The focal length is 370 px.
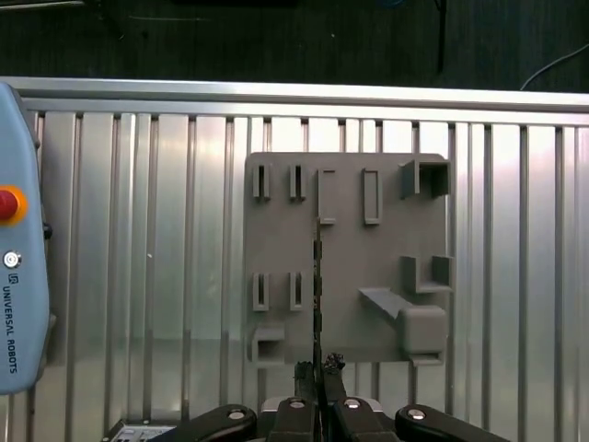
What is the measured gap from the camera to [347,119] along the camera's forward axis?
38.7 centimetres

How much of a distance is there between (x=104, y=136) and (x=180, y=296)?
185mm

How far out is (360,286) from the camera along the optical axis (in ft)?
1.238

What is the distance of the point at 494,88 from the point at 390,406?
3.935ft

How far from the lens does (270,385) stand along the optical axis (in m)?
0.379

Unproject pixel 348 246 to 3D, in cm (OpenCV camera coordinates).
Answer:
(5.7, 2.1, 37.7)

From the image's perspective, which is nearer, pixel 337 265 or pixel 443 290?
pixel 443 290

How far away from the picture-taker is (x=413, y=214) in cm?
38.0

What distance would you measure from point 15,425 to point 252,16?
3.960 feet

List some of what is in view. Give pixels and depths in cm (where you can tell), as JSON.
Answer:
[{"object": "fixture block", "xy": [350, 259], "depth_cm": 37.7}, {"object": "ram", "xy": [317, 267]}, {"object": "teach pendant", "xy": [18, 277], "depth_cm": 32.9}]

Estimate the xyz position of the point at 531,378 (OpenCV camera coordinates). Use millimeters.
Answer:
(255, 164, 386)

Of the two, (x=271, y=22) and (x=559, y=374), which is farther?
(x=271, y=22)

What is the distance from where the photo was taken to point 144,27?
116.4 cm

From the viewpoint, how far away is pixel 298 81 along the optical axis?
1.173 metres

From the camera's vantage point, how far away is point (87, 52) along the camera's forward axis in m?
1.162

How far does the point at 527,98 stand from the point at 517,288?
0.676ft

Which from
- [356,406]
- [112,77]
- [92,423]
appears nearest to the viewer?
[356,406]

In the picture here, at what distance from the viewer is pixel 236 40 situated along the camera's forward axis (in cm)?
117.0
